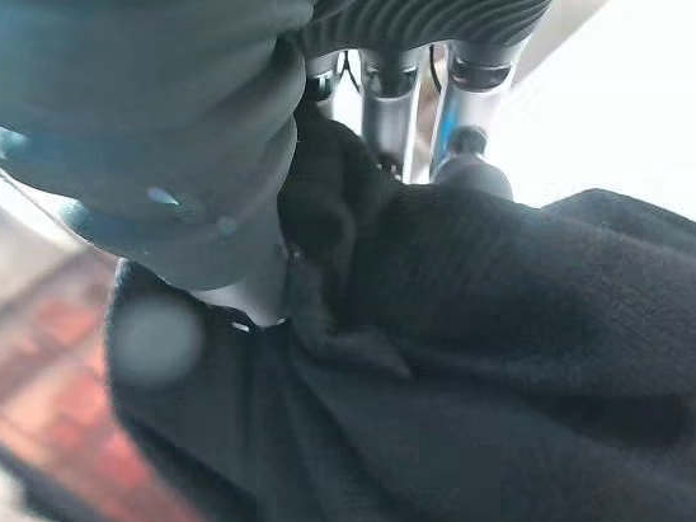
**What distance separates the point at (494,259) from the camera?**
7.3 centimeters

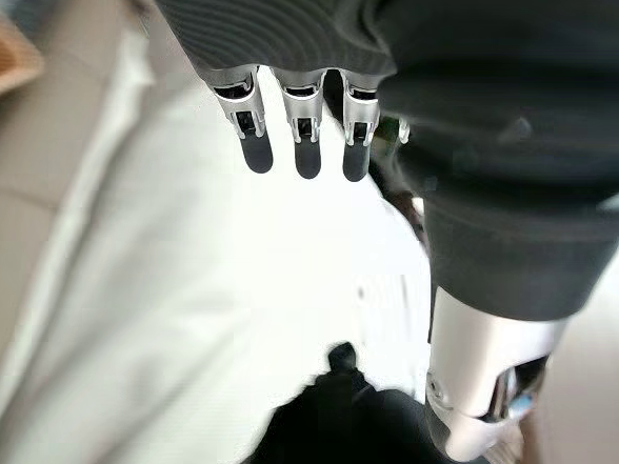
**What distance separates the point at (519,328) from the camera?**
6.4 centimeters

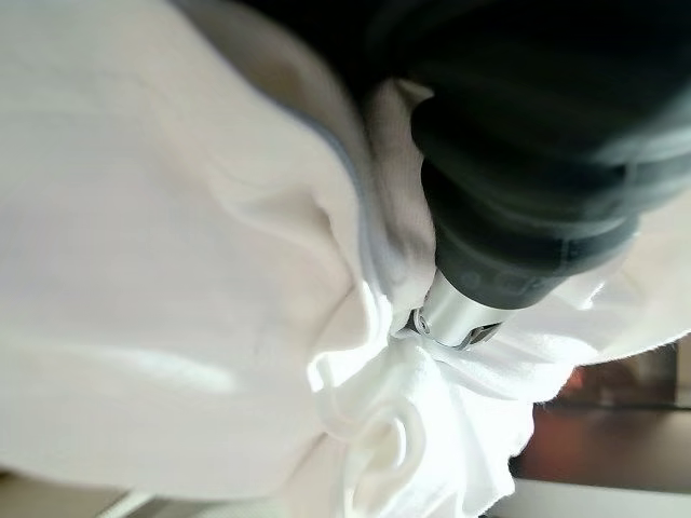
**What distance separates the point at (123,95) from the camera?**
6.5 centimeters

